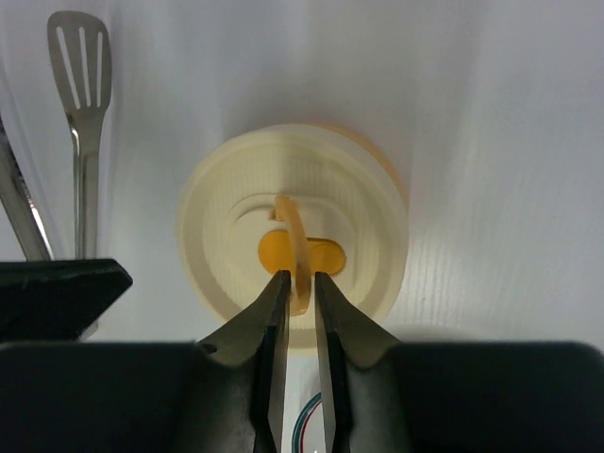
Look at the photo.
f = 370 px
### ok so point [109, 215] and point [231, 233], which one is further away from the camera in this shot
point [109, 215]

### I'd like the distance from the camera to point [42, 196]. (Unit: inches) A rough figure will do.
12 in

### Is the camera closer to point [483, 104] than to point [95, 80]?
yes

